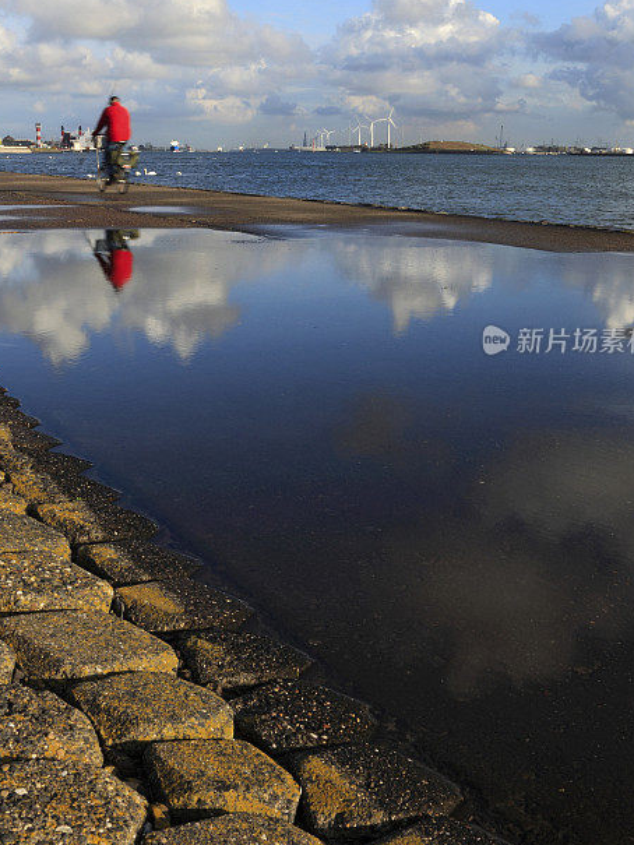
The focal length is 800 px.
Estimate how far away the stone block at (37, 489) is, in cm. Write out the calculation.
Endpoints: (9, 475), (66, 498)
Physical size ≈ 37.5 cm
Size in the image = √((66 - 9)² + (498 - 475)²) = 61 px
Depth = focal length × physical size / size in the image = 800 × 37.5 / 61 = 491.8 cm
